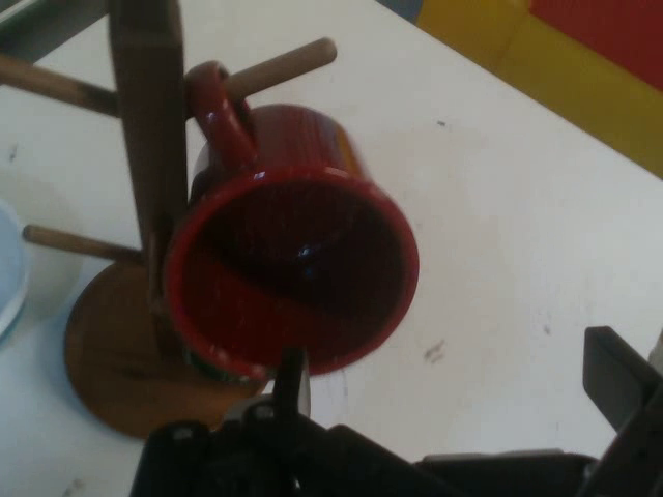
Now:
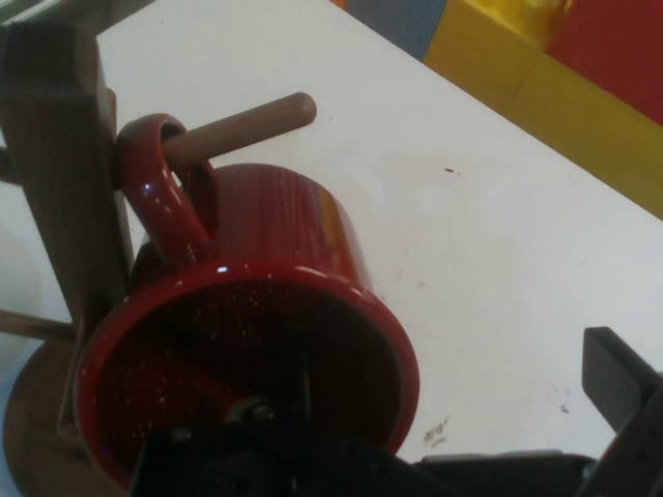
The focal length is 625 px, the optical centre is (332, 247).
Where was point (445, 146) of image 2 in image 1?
[438, 102]
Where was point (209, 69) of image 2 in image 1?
[219, 35]
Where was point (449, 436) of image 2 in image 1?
[446, 354]
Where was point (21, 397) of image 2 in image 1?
[76, 324]
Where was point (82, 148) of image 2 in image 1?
[170, 85]
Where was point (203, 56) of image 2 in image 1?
[213, 23]
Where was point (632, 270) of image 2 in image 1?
[608, 210]
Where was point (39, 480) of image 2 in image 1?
[97, 393]
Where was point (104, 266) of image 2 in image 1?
[173, 187]
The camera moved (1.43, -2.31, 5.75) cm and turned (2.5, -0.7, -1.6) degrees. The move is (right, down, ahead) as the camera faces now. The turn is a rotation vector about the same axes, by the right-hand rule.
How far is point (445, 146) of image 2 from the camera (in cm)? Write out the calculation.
Same point in image 1: (438, 102)
Lens distortion: small
Without the rotation = (438, 102) rotated by (-2.5, 0.7, 1.6) degrees = (448, 133)
Disparity in y = 133 − 146 = -13 px
Pixels from centre = 133 − 247 = -114 px
Depth = (focal length × move down − pixels from centre × move ahead) ÷ disparity = (625 × (-2.31) − (-114) × 5.75) ÷ (-13) = (-1443.75 − (-655.5)) ÷ (-13) = -788.25 ÷ (-13) = 60.6 cm
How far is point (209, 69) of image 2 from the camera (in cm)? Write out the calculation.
Same point in image 1: (219, 35)
Lens distortion: small
Without the rotation = (219, 35) rotated by (-2.5, 0.7, 1.6) degrees = (234, 62)
Disparity in x = 234 − 209 = 25 px
Pixels from centre = 234 − 332 = -98 px
Depth = (focal length × move right − pixels from centre × move ahead) ÷ disparity = (625 × 1.43 − (-98) × 5.75) ÷ 25 = (893.75 − (-563.5)) ÷ 25 = 1457.25 ÷ 25 = 58.3 cm
